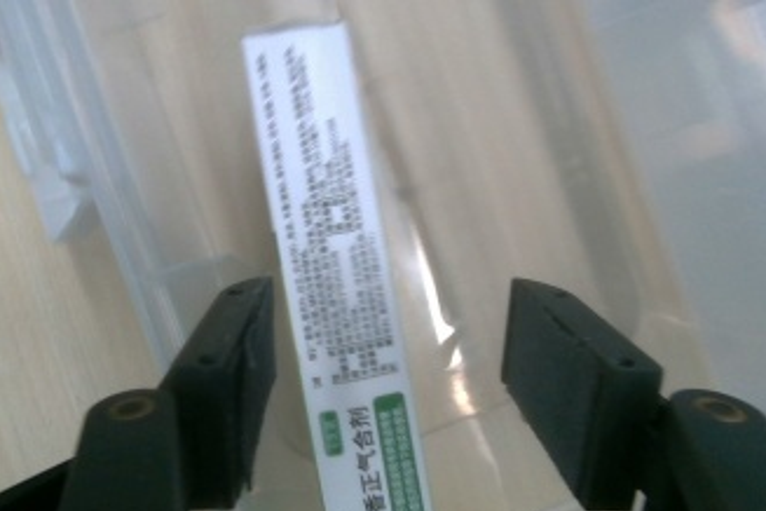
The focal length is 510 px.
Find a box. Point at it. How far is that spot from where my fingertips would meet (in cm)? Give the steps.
Where the fingertips would meet: pixel (383, 310), depth ≈ 11.2 cm
Box: pixel (336, 291), depth ≈ 13.1 cm
Forward = object depth - fingertip depth = 13.1 - 11.2 = 1.9 cm
Right of the fingertips ≈ -1.1 cm
Down from the fingertips ≈ -0.4 cm
Straight-line distance = sqrt(forward^2 + right^2 + down^2) = sqrt(1.9^2 + (-1.1)^2 + (-0.4)^2) = 2.2 cm
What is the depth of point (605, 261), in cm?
23.6
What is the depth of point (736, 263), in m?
0.241
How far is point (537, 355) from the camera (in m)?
0.090
